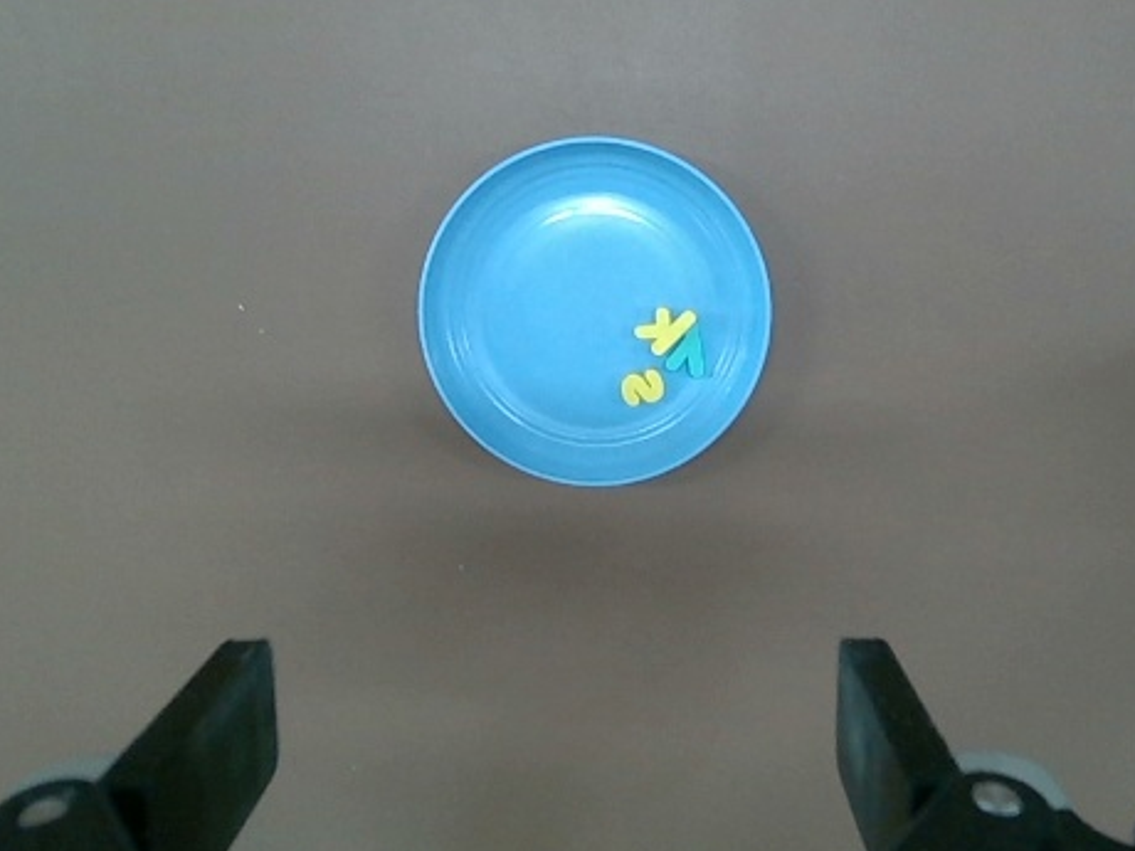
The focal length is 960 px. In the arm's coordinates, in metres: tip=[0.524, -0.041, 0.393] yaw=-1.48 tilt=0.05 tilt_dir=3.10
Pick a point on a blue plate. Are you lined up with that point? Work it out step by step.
Blue plate: pixel (593, 287)
Spot straight below the gripper: (606, 313)
Error right in the picture ≈ -0.008 m
Error up in the picture ≈ 0.016 m
Picture right, in the arm's axes = (cos(yaw), sin(yaw)) = (cos(-1.48), sin(-1.48)) = (0.091, -0.996)
Picture up, in the arm's axes = (-sin(yaw), cos(yaw)) = (0.996, 0.091)
Move = error right × picture right + error up × picture up = -0.008 × (0.091, -0.996) + 0.016 × (0.996, 0.091) = (0.015, 0.009) m
Goal = tip + move = (0.524, -0.041) + (0.015, 0.009) = (0.539, -0.032) m
Length of the move = √(0.015² + 0.009²) = 0.017 m
Lined up (within 0.02 m)? 0.017 < 0.02, so yes
